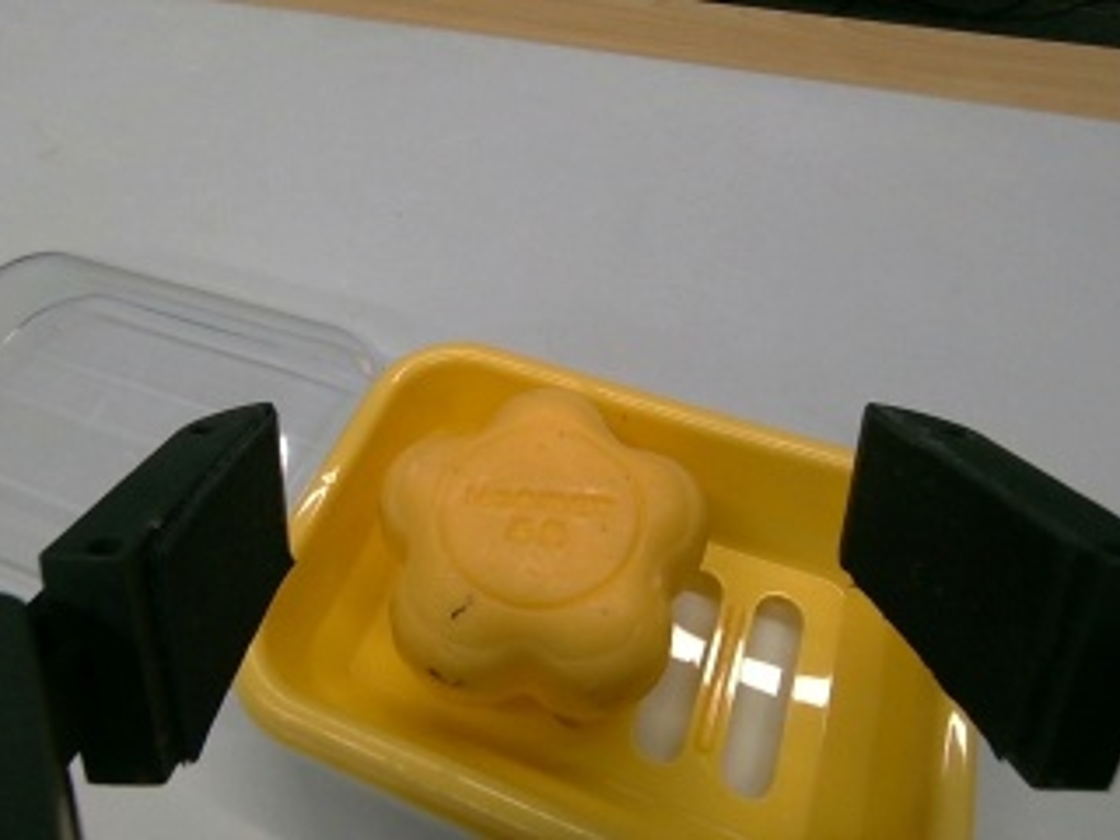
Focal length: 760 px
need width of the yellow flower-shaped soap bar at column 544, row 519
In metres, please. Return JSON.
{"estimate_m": 0.056}
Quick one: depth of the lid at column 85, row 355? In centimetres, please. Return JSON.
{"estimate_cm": 23.0}
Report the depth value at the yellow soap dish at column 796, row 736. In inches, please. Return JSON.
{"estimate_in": 5.9}
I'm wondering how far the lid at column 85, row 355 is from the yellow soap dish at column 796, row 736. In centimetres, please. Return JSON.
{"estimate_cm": 21.7}
